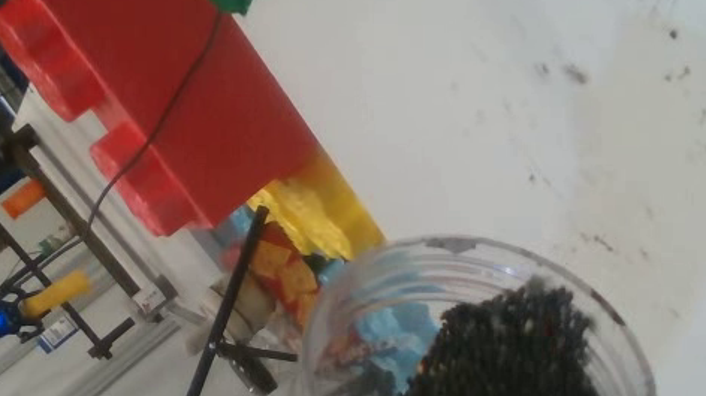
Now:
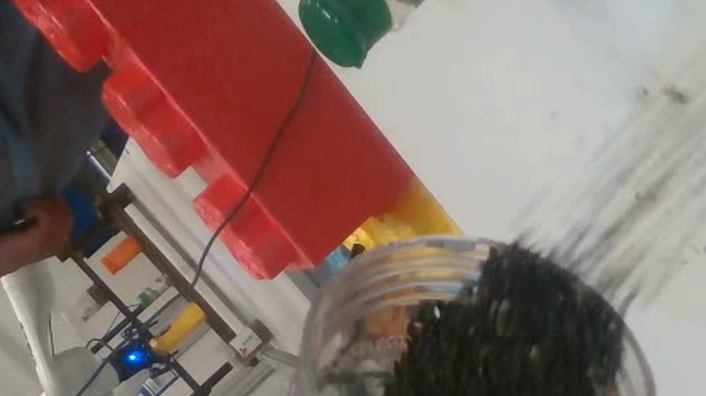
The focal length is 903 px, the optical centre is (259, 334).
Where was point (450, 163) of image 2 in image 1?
[350, 129]
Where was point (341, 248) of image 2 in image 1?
[245, 209]
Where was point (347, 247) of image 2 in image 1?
[251, 208]
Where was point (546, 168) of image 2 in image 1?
[444, 142]
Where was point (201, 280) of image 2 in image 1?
[106, 231]
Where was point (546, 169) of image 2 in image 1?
[444, 143]
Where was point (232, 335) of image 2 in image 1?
[136, 289]
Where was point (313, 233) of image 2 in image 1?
[213, 192]
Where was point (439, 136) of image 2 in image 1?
[339, 100]
